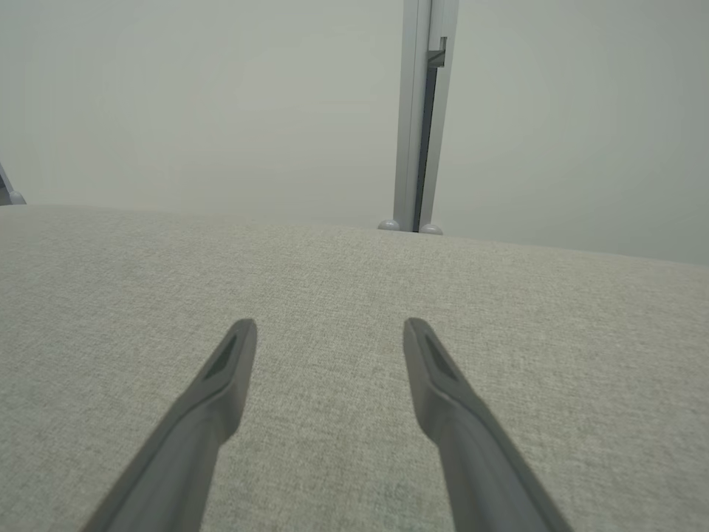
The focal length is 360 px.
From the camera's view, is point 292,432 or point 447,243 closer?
point 292,432

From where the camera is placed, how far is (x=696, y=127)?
47.6 centimetres

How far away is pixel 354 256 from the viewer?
265mm

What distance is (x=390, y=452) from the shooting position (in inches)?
4.83

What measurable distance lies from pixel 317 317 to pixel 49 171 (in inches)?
37.43

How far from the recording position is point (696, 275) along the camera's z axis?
0.252m

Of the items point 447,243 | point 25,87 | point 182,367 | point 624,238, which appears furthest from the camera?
point 25,87

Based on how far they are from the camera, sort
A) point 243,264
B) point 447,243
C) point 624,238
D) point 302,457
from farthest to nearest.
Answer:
point 624,238 → point 447,243 → point 243,264 → point 302,457

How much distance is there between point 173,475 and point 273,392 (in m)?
0.091

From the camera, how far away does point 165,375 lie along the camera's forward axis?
15.1cm

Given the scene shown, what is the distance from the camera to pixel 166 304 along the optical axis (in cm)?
20.0

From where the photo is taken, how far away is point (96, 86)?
2.167 feet

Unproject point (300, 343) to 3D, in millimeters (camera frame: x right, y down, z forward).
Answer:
(-26, 37, 172)

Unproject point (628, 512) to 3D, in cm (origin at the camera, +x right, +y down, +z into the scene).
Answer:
(8.3, 7.4, 10.7)

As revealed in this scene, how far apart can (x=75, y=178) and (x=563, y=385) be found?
99.1 cm

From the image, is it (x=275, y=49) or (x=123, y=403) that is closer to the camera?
(x=123, y=403)

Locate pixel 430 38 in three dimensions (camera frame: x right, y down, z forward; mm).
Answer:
(100, -302, 516)

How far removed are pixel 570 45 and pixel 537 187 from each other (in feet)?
0.576

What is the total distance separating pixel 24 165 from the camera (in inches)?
31.91

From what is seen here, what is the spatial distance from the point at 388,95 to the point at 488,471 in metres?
0.569

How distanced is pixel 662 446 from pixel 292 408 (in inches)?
5.21

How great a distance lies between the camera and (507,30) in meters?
0.485

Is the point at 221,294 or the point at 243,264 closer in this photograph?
the point at 221,294
